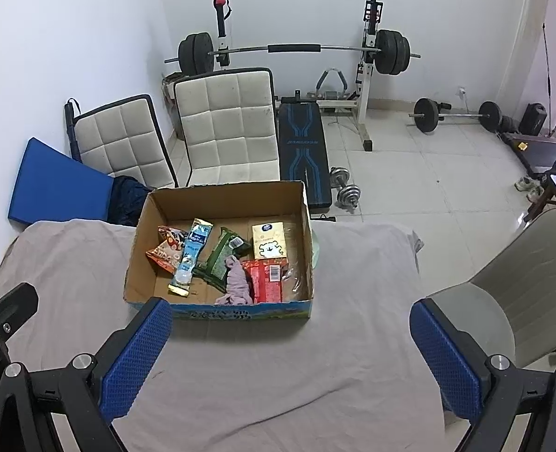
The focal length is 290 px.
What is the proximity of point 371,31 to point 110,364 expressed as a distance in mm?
1835

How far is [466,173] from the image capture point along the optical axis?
1.594 m

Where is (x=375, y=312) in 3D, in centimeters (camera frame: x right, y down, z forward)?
(16.8, 15.1, 46.5)

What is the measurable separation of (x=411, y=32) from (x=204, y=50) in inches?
54.55

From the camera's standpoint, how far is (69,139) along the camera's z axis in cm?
83.1

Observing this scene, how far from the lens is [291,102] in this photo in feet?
5.841

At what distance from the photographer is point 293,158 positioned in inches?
59.01

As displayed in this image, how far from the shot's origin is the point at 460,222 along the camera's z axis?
53.74 inches

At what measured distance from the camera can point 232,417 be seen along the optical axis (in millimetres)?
373

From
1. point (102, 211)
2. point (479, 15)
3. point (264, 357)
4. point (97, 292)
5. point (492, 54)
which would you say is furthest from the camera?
point (492, 54)

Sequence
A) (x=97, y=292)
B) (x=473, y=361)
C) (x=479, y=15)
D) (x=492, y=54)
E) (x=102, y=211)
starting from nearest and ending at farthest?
(x=473, y=361)
(x=97, y=292)
(x=102, y=211)
(x=479, y=15)
(x=492, y=54)

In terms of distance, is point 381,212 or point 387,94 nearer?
point 381,212

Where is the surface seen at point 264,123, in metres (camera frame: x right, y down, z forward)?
(-0.052, -0.377, 1.013)

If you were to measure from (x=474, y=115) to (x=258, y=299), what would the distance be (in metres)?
2.466

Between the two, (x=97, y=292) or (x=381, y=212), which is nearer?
(x=97, y=292)

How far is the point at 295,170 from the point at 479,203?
1151 millimetres

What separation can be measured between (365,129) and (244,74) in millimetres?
1173

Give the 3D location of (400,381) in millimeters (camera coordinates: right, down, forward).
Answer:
(195, 255, 387)

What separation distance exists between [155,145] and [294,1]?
1284mm

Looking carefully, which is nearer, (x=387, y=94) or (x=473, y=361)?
(x=473, y=361)

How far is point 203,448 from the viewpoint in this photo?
339 mm

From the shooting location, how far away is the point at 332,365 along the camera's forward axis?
0.417 metres

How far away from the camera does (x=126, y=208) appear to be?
0.944 meters
